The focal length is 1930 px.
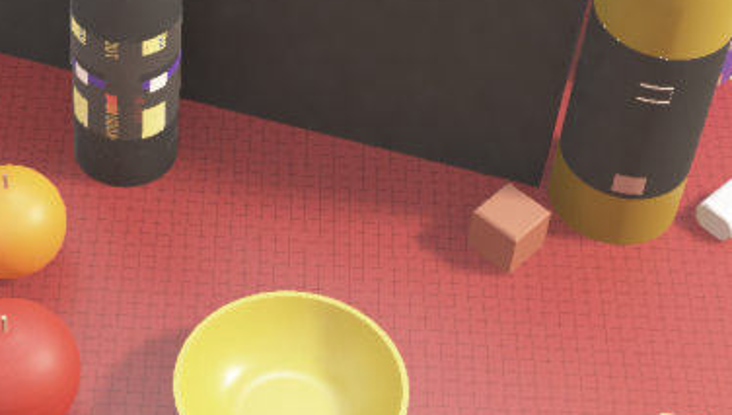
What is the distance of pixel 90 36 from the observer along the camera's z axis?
102.2cm

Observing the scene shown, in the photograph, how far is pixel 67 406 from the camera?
96.6cm

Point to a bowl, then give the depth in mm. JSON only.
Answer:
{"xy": [292, 386], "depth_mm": 1021}

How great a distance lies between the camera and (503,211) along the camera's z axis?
1079 mm

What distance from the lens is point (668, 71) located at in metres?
1.00

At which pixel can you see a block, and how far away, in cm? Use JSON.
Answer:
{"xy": [509, 228], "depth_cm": 107.0}

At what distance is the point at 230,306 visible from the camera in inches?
39.92
